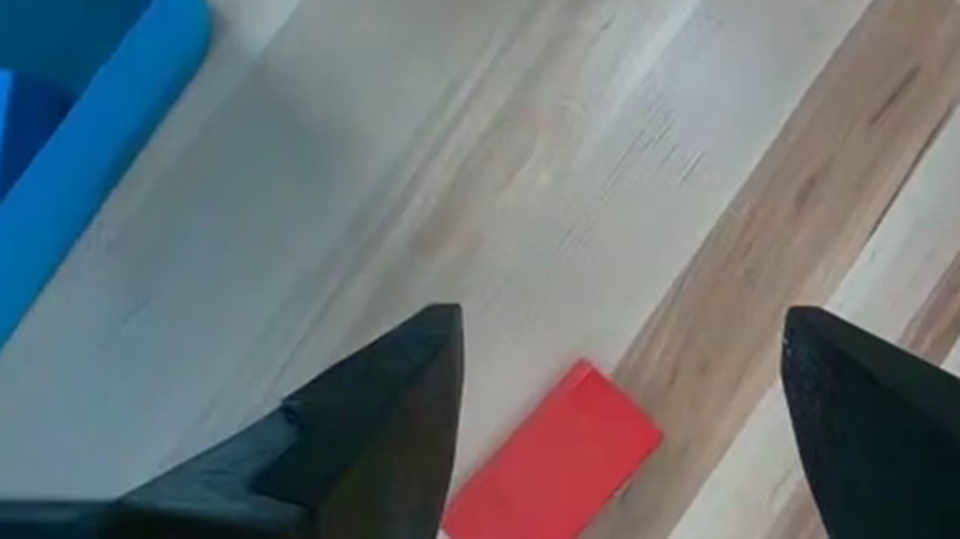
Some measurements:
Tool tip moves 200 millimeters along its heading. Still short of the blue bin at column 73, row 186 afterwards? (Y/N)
N

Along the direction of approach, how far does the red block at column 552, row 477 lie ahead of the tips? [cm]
Close to 8.7 centimeters.

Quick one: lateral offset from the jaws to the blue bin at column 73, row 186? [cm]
Maybe 12.1 centimeters left.

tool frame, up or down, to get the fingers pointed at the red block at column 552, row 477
In gripper coordinates, pointing straight at the red block at column 552, row 477 requires the gripper to move down.

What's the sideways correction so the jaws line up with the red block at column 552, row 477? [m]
Roughly 0.014 meters left for the red block at column 552, row 477.

